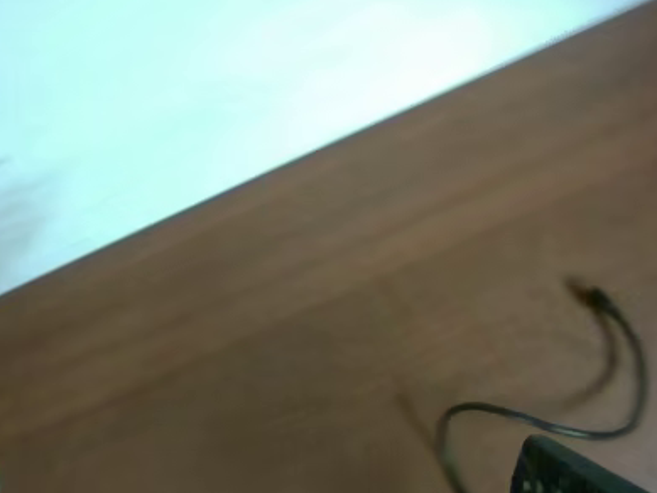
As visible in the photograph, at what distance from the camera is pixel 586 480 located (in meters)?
0.081

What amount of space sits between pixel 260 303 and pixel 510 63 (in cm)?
34.9

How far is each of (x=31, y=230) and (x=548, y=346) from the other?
464 mm

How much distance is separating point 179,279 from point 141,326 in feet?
0.195

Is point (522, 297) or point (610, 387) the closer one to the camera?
point (610, 387)

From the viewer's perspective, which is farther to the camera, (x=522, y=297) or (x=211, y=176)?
(x=211, y=176)

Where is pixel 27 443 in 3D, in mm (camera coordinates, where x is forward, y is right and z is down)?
(481, -284, 186)

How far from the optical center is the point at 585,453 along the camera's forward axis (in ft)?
1.436

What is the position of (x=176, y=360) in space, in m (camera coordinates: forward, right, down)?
(0.498, -0.143, 0.107)

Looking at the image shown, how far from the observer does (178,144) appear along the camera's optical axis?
1.544 ft

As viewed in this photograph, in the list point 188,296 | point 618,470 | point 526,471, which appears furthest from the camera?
point 188,296

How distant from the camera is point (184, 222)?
55.3 cm

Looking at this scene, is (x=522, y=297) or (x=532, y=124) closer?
(x=522, y=297)

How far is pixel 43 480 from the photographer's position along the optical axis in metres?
0.467

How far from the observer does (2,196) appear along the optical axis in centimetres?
42.6

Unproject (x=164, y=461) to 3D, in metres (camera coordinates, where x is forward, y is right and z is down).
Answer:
(0.464, -0.145, 0.190)

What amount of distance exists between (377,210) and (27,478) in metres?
0.413

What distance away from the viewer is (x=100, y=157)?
1.441 ft

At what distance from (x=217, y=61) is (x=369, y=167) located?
199 millimetres

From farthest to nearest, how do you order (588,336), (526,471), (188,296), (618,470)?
(188,296) → (588,336) → (618,470) → (526,471)

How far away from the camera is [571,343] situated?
47.0cm

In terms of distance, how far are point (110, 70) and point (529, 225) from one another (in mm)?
374

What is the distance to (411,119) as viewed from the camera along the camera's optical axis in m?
0.570
